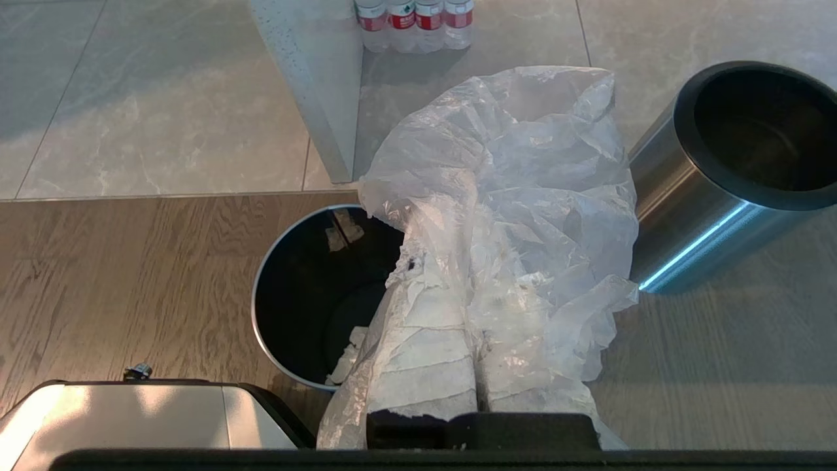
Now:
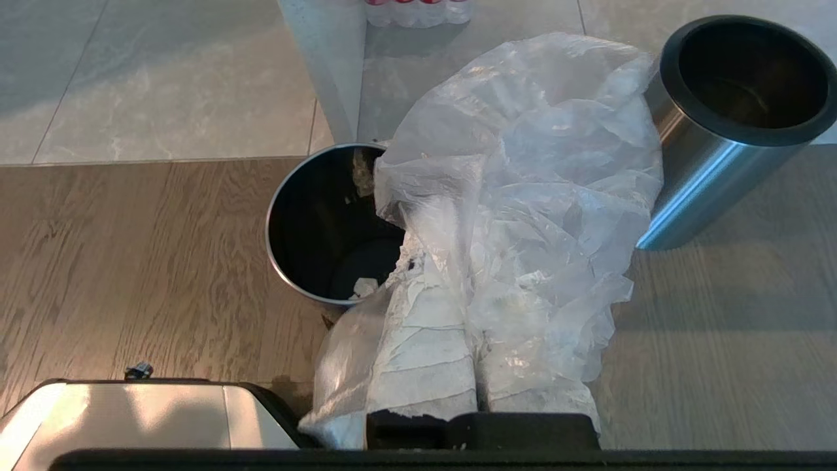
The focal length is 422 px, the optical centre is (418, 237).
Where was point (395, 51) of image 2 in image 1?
[393, 78]
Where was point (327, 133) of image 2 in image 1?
[321, 167]
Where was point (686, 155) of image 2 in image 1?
[701, 211]
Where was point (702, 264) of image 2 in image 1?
[714, 310]
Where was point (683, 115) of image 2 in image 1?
[694, 169]
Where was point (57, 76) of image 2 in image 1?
[43, 104]
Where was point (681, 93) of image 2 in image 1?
[693, 144]
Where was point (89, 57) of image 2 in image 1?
[77, 83]
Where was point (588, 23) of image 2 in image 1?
[593, 49]
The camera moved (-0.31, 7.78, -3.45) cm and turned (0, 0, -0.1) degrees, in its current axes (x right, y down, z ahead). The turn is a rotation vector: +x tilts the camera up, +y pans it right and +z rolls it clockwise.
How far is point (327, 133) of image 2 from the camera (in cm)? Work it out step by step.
Same point in image 1: (321, 167)
Lens distortion: small
With the camera's turn undone = (321, 167) rotated by (0, 0, 0.1) degrees = (321, 167)
Parallax in y = 167 − 133 = 34 px
Pixels from centre = 167 − 237 = -70 px
Depth = (focal length × move down − pixels from centre × move ahead) / parallax = (422 × 7.78 − (-70) × (-3.45)) / 34 = (3283.16 − 241.5) / 34 = 3041.66 / 34 = 89.5 cm
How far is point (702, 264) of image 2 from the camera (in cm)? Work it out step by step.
Same point in image 1: (714, 310)
Lens distortion: small
With the camera's turn undone = (714, 310) rotated by (0, 0, 0.1) degrees = (714, 311)
Parallax in y = 311 − 264 = 47 px
Pixels from centre = 311 − 237 = 74 px
Depth = (focal length × move down − pixels from centre × move ahead) / parallax = (422 × 7.78 − 74 × (-3.45)) / 47 = (3283.16 − (-255.3)) / 47 = 3538.46 / 47 = 75.3 cm
